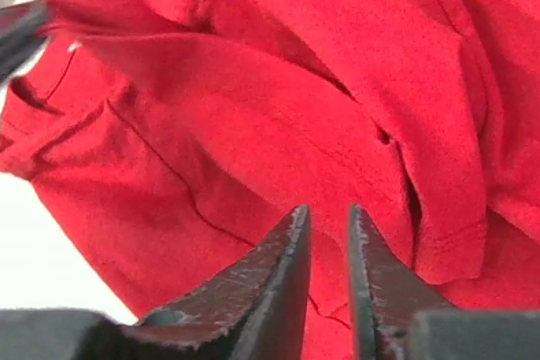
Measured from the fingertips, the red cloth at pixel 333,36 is 8 centimeters away.
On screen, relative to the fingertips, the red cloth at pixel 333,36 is higher.
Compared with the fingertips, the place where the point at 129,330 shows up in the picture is lower.
